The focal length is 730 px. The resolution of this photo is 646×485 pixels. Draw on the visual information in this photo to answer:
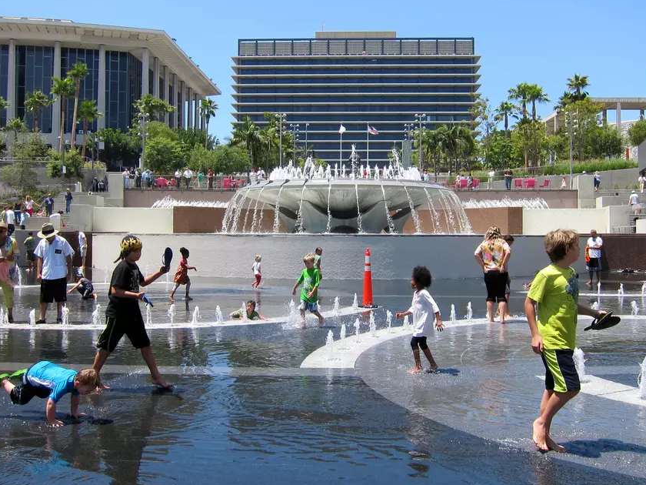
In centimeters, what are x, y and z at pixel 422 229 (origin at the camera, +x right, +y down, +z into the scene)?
(475, -64, 3470)

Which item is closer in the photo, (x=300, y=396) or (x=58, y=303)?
(x=300, y=396)

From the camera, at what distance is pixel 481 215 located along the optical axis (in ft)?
110

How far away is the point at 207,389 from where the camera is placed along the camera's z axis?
661 cm

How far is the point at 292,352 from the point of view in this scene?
8634 mm

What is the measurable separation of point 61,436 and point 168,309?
8.19 metres

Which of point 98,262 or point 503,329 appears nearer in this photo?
point 503,329

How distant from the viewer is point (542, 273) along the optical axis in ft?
16.1

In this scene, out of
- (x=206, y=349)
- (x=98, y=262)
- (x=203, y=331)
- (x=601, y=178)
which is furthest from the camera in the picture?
(x=601, y=178)

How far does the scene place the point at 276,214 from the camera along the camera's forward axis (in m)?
26.5

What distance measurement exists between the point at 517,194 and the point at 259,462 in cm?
4508

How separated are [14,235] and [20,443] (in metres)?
22.6

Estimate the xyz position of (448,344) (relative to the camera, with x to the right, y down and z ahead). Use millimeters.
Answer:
(1600, 1295, 9280)

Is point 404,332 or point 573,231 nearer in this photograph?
point 573,231

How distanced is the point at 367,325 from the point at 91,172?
48.2m

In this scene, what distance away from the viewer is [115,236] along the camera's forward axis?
23362mm

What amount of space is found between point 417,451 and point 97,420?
2457 mm

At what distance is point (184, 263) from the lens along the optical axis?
586 inches

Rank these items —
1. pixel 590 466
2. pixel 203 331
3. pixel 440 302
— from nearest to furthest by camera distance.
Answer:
pixel 590 466 → pixel 203 331 → pixel 440 302

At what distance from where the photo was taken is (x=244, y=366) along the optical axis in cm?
773

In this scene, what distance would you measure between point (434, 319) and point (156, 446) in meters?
3.70

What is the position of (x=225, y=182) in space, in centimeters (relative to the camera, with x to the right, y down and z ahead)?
(-663, -407, 4965)

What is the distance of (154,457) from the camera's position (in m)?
4.66
